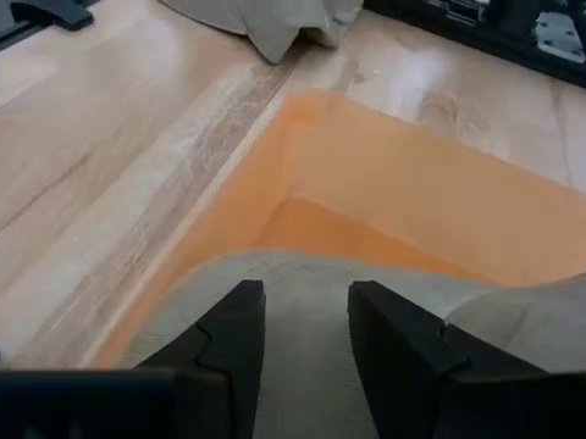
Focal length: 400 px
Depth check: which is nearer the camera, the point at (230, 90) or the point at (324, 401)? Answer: point at (324, 401)
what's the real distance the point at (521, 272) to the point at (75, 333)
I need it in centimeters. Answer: 23.8
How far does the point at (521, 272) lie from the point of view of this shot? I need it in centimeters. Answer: 23.6
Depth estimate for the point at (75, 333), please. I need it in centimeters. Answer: 16.1
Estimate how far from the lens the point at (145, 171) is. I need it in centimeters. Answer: 22.8
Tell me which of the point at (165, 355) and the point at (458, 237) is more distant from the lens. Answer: point at (458, 237)
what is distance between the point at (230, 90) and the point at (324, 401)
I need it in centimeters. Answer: 24.8
